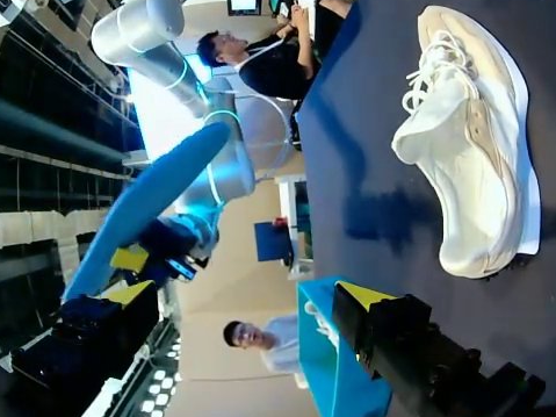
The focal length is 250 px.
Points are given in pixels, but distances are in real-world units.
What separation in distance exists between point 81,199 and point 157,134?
3828mm

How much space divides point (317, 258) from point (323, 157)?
41.8cm

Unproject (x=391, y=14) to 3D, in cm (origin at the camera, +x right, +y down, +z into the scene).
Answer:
(21.1, -32.1, 28.8)

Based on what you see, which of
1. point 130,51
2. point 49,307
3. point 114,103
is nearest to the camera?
point 130,51

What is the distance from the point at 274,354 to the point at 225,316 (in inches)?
51.84

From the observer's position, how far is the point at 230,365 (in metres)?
2.145

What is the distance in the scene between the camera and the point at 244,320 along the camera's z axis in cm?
255.8

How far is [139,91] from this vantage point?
148.0 cm

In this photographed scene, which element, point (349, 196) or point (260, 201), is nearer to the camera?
point (349, 196)

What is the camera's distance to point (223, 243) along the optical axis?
244.7 cm

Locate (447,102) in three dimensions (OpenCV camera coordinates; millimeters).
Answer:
(128, -73, 136)

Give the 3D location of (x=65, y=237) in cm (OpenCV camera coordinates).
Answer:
(-391.8, 63.4, 329.8)

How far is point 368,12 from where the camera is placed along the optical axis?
0.345 meters

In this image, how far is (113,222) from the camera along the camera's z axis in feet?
0.531

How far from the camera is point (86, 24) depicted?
2862mm

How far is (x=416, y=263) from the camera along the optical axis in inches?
14.51

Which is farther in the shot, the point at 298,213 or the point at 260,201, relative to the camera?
the point at 260,201

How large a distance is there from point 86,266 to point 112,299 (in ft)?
0.490

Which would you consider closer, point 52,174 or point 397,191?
point 397,191

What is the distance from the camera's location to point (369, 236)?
1.768 ft

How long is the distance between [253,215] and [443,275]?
2181 millimetres

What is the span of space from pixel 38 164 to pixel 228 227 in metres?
3.733

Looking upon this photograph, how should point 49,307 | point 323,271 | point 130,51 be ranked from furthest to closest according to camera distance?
point 49,307, point 323,271, point 130,51
